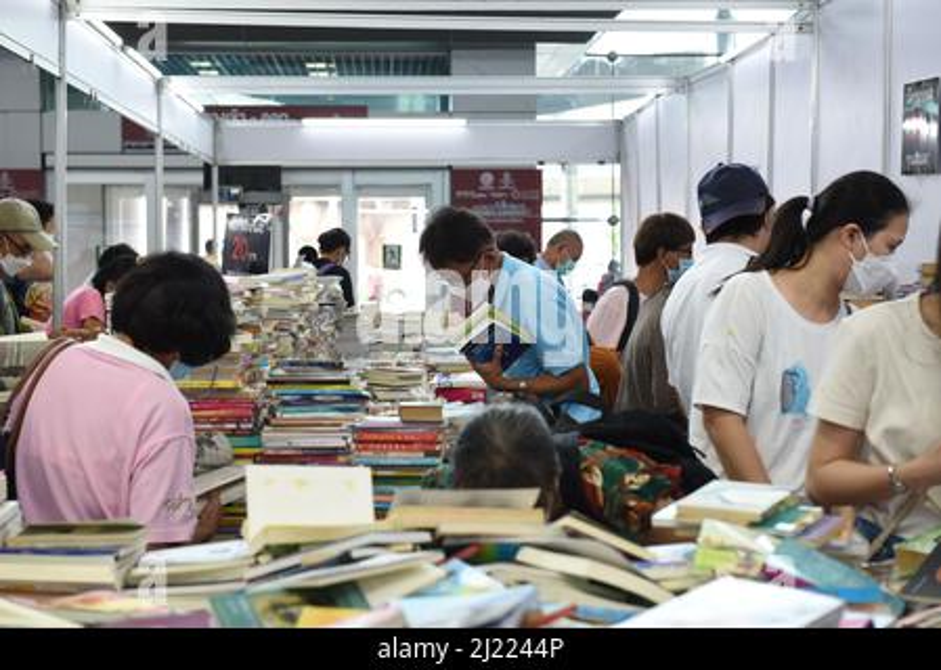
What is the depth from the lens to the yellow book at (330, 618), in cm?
158.0
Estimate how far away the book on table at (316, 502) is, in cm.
204.7
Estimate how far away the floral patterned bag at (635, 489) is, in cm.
261.9
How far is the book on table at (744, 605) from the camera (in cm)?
151.9
